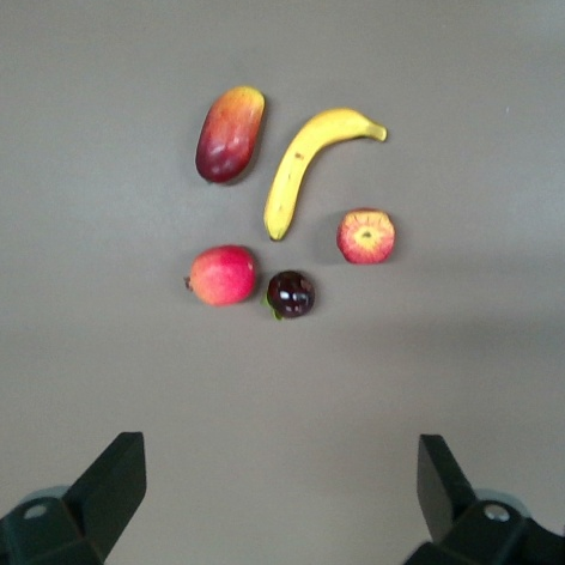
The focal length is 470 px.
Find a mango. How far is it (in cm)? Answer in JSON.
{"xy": [231, 134], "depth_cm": 54.0}
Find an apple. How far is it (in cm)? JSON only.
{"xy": [366, 236], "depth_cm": 53.6}
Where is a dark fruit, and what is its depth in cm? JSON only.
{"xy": [290, 292], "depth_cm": 55.9}
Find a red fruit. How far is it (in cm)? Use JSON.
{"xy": [223, 274], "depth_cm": 54.6}
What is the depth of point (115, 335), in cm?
63.3
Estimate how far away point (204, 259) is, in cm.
55.3
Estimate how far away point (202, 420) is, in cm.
64.2
